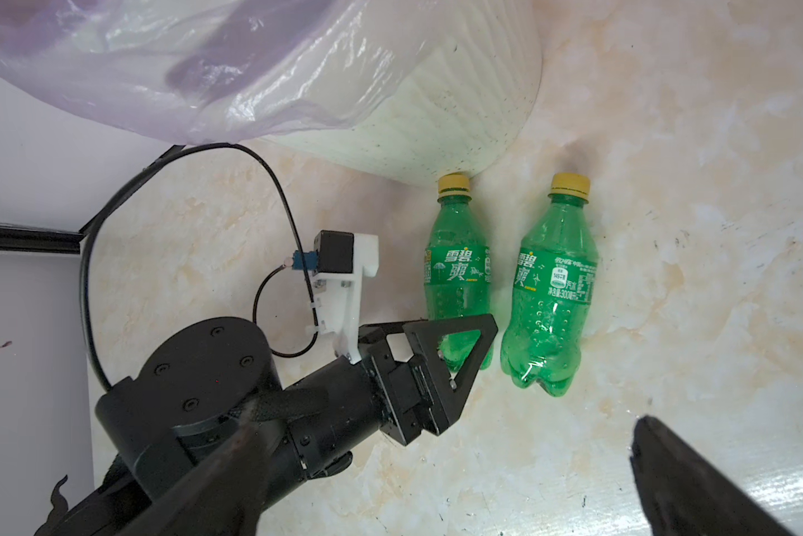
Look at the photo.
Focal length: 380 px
Input: left/right distance from the fingertips to the green label near (555, 276)
Measure in metres. Round it.
Output: 0.08m to the right
Input: sideways move needed to align with the yellow cap near (570, 184)? Measure in metres. Round it.
Output: 0.10m to the right
Input: How far must you still advance to be level with the yellow cap near (570, 184)? Measure in metres. Round it.
Output: approximately 0.22m
Input: Could you estimate how far the green label near (555, 276) is from the camera? Measure in metres. Round it.
Output: approximately 0.28m
